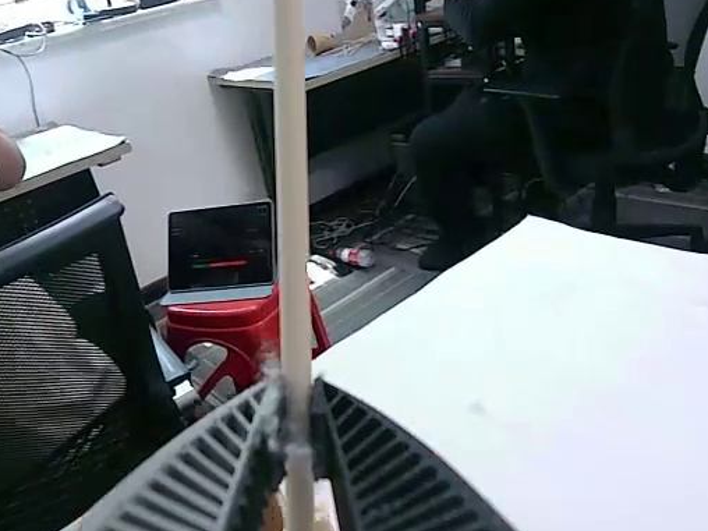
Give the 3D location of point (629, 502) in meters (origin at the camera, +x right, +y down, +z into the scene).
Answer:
(0.179, 0.155, 0.418)

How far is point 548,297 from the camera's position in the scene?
64.0 centimetres

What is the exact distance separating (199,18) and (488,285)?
2.107 meters

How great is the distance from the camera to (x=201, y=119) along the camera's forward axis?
249.5cm

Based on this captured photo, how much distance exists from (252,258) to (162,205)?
1.043 m

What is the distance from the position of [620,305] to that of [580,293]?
42 mm

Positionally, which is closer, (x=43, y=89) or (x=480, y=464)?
(x=480, y=464)

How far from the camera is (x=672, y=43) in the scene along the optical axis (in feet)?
5.356

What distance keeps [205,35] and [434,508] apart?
101.74 inches

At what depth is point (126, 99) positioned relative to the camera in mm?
2302

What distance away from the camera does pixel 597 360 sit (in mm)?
545

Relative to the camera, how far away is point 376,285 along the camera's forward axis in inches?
87.02

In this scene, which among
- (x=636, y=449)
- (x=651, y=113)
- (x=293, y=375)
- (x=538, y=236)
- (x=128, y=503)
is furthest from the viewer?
(x=651, y=113)

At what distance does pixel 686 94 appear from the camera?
1.710m

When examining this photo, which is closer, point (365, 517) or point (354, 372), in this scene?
point (365, 517)

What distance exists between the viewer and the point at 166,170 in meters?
2.453

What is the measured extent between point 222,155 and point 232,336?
1335 mm

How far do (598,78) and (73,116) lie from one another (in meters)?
1.708

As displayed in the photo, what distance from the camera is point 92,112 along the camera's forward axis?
2238mm

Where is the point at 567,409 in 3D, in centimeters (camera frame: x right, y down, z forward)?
(16.8, 11.3, 50.2)

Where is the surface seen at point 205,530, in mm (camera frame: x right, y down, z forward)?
(-21, 37, 87)

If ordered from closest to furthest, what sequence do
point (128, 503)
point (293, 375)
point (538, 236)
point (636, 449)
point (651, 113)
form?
point (128, 503), point (293, 375), point (636, 449), point (538, 236), point (651, 113)
